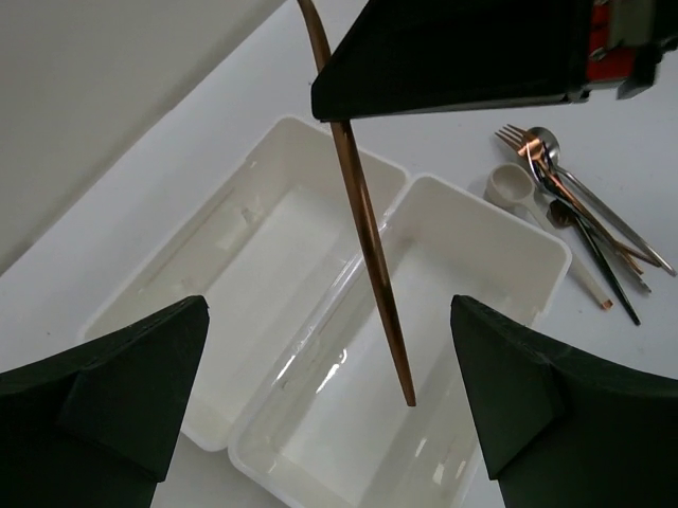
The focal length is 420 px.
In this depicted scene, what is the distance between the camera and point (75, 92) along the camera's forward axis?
1.362 feet

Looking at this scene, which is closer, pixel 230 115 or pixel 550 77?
pixel 550 77

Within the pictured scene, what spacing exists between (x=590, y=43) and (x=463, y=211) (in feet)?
0.901

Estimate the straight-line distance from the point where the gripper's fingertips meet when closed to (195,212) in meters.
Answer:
0.231

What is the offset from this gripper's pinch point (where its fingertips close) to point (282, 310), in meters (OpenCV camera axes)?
(-0.051, 0.032, 0.247)

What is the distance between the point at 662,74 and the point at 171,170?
2.075 ft

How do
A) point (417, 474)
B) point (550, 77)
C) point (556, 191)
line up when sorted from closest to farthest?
1. point (550, 77)
2. point (417, 474)
3. point (556, 191)

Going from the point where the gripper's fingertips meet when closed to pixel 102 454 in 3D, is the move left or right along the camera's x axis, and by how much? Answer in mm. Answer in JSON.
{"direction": "left", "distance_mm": 45}

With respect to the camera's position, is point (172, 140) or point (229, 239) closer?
point (229, 239)

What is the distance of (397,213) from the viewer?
1.142 ft

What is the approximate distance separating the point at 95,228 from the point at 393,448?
14.89 inches

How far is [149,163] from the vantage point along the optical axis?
48.3 centimetres

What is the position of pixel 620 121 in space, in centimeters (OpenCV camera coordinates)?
(34.0, -17.0, 50.0)

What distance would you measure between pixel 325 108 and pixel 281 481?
242mm

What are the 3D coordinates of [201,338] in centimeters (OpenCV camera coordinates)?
(-5.0, 2.8, 14.7)

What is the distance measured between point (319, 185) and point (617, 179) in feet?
1.103

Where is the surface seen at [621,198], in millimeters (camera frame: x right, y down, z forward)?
(308, -68, 453)

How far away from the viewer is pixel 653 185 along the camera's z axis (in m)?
0.459

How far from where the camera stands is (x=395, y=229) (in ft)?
1.223

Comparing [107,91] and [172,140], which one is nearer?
[107,91]

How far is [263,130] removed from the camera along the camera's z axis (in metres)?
0.504

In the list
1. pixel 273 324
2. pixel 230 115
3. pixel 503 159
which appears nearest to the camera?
pixel 273 324

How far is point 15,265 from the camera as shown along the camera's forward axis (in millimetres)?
427

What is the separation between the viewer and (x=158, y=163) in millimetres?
483

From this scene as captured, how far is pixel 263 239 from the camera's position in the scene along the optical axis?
43.1cm

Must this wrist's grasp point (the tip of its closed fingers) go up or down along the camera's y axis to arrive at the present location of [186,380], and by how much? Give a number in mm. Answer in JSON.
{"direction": "down", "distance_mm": 23}

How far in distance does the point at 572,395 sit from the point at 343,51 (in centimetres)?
11.6
